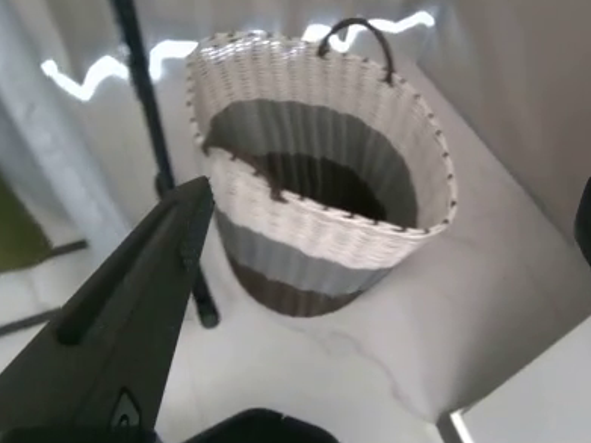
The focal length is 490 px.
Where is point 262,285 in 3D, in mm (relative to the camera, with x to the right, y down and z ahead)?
(-60, 123, 981)

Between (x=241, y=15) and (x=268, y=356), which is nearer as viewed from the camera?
(x=268, y=356)

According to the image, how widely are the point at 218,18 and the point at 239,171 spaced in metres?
0.935

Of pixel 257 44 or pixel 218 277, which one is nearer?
pixel 257 44

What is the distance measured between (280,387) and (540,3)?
1.094m

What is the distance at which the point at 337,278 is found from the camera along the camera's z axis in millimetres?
861

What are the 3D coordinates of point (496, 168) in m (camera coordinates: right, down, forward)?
(0.586, -0.155, 1.354)

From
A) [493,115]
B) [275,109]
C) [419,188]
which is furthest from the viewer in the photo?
[493,115]

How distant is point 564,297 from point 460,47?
78.5 cm

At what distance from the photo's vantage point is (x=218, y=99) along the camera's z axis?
98.8 cm

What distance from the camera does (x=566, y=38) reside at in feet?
3.574

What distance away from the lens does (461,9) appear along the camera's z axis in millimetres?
1371

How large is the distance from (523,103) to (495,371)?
709 mm

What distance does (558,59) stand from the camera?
44.20 inches

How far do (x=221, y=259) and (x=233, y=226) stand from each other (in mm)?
310

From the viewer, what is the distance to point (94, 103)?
136.9 cm

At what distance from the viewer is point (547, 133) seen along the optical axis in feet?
3.935

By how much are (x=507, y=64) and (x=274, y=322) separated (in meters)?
0.922

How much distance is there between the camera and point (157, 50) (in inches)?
58.02

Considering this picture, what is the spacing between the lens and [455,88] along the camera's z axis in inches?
57.82

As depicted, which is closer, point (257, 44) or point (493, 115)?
point (257, 44)

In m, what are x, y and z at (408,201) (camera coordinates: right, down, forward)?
(0.217, -0.038, 0.906)

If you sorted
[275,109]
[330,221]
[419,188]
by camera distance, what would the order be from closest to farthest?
1. [330,221]
2. [419,188]
3. [275,109]
